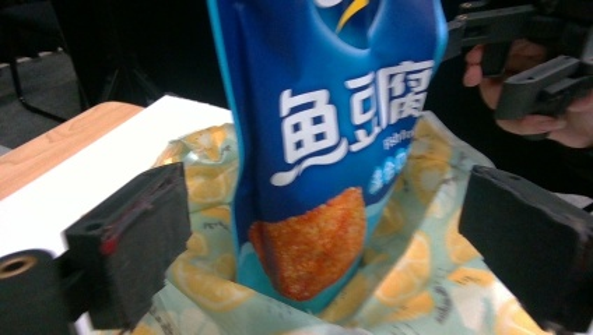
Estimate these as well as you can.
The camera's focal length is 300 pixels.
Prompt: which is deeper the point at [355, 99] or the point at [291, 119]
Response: That's the point at [355, 99].

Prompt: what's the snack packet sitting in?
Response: a lemon-print fabric basket or bag

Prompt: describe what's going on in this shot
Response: A blue snack packet with white Chinese characters stands upright between two dark gripper jaws, in a pale fabric holder printed with yellow fruit slices. A white surface with a wood-toned edge is on the left. At the upper right, a hand is next to some black hardware against a dark background.

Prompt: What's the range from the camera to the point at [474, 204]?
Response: Close to 88 millimetres.

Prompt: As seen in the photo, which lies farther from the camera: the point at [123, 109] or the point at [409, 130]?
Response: It would be the point at [123, 109].

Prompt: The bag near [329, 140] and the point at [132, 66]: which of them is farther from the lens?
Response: Farther: the point at [132, 66]

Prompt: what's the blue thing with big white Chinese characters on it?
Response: a packet of fish tofu snack

